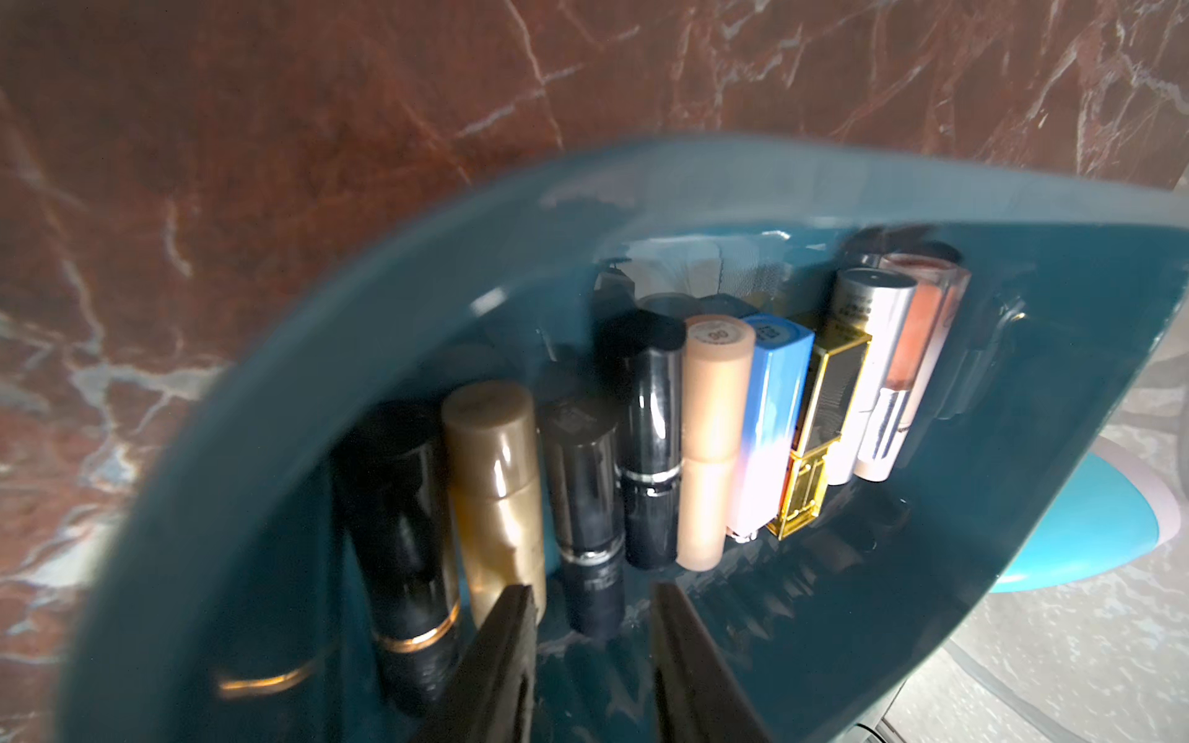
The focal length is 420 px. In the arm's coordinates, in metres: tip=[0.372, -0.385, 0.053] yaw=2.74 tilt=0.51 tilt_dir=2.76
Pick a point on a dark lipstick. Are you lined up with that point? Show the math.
Dark lipstick: pixel (588, 515)
Spot straight below the gripper: (554, 537)
Offset right in the picture ≈ 0.009 m
Offset up in the picture ≈ 0.006 m
Picture right, in the arm's axes = (cos(yaw), sin(yaw)) = (cos(2.74), sin(2.74)) = (-0.920, 0.391)
Picture up, in the arm's axes = (-sin(yaw), cos(yaw)) = (-0.391, -0.920)
Move = offset right × picture right + offset up × picture up = 0.009 × (-0.920, 0.391) + 0.006 × (-0.391, -0.920) = (-0.011, -0.002) m
New position = tip + move = (0.372, -0.385) + (-0.011, -0.002) = (0.361, -0.387) m
Length of the move = √((-0.011)² + (-0.002)²) = 0.011 m
Lined up (within 0.02 m)? 0.011 < 0.02, so yes
